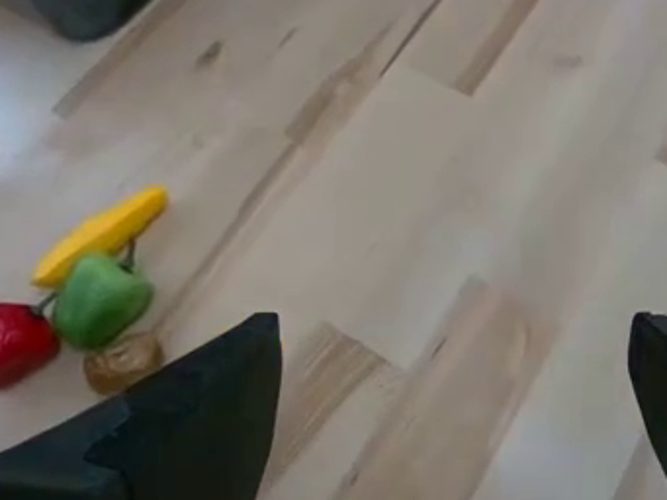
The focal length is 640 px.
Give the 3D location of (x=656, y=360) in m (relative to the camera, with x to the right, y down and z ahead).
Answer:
(0.050, 0.017, 0.093)

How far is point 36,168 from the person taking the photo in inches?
12.35

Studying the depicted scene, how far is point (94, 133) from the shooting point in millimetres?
317

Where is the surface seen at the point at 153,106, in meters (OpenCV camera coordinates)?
(-0.087, -0.071, 0.320)

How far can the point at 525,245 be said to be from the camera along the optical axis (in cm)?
26.5

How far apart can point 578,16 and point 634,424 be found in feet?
0.664

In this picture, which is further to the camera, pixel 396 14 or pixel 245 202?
pixel 396 14

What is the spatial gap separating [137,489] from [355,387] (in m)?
0.193

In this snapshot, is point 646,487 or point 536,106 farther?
point 536,106

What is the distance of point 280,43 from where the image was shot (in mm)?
326

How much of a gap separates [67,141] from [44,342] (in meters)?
0.106

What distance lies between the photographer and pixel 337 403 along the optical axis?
0.250m

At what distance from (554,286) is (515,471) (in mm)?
76

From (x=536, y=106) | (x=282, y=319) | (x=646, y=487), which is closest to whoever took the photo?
(x=646, y=487)

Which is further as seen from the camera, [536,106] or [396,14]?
[396,14]

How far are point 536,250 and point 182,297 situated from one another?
5.97 inches

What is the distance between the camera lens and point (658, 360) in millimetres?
92

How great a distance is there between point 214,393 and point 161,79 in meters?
0.276

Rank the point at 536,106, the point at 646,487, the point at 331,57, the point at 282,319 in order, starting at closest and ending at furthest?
1. the point at 646,487
2. the point at 282,319
3. the point at 536,106
4. the point at 331,57

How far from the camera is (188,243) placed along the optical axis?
28.7 cm

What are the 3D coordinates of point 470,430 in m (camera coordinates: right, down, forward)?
(0.052, 0.069, 0.239)

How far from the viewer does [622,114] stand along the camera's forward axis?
283mm

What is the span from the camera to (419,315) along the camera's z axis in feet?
0.851
